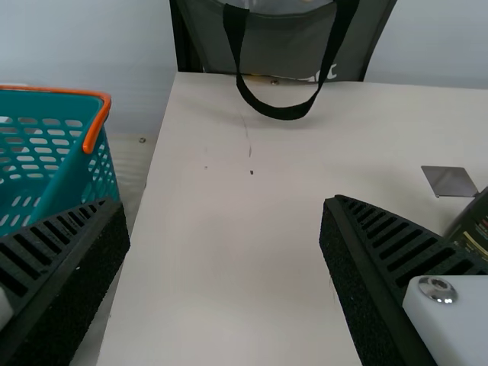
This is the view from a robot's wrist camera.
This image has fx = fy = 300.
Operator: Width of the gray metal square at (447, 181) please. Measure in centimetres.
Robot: 6.1
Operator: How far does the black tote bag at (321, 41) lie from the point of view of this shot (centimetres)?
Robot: 36.8
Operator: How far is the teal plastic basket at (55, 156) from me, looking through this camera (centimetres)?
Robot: 47.0
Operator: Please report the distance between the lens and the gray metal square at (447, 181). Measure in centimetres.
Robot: 38.4
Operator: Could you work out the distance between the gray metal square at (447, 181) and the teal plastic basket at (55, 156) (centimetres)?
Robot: 57.3
